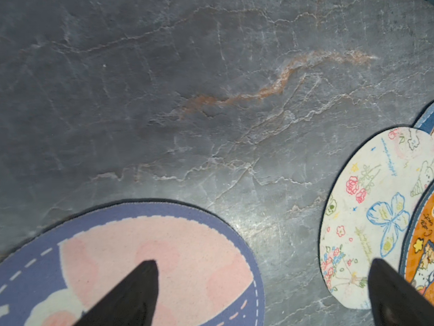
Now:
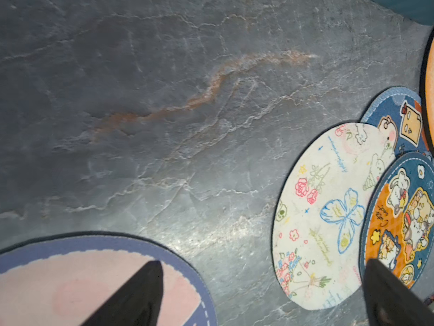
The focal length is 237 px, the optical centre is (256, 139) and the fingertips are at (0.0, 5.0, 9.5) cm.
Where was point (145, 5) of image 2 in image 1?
out of view
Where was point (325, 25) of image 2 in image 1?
[388, 28]
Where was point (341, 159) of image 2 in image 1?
[392, 162]
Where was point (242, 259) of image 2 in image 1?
[292, 246]
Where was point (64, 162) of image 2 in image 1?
[156, 134]
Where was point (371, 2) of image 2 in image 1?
out of view
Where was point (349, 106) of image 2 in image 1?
[403, 110]
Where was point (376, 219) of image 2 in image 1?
[420, 227]
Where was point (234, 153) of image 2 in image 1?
[294, 143]
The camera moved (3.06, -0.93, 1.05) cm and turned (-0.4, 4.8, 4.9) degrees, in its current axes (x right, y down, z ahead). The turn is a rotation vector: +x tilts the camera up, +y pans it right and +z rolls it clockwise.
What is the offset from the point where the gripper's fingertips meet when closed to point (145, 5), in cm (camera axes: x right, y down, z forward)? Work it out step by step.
In image 1: out of view, so can't triangulate
Estimated depth ~ 13.9 cm
Right of the camera ~ -6.5 cm
Down from the camera ~ -7.3 cm
From the fingertips = (right, down, depth) - fingertips = (-6.5, -7.3, 13.9) - (0.0, 5.0, 9.5) = (-6.5, -12.3, 4.4) cm
Between the fingers? no
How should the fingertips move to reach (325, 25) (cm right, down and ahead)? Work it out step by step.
In image 1: (388, 28)
Lens distortion: small
Corrected for the turn = (388, 28) rotated by (0.4, -4.8, -4.9) degrees = (354, 21)
Parallax in x = 354 - 325 = 29 px
Pixels from centre = 354 - 256 = 98 px
Depth = (focal length * move right - pixels from centre * move ahead) / parallax = (237 * 3.06 - 98 * 1.05) / 29 = (725.22 - 102.9) / 29 = 622.32 / 29 = 21.5 cm
Right of the camera ~ 6.3 cm
Down from the camera ~ -9.6 cm
From the fingertips = (right, down, depth) - fingertips = (6.3, -9.6, 21.5) - (0.0, 5.0, 9.5) = (6.3, -14.6, 12.0) cm
Between the fingers? no
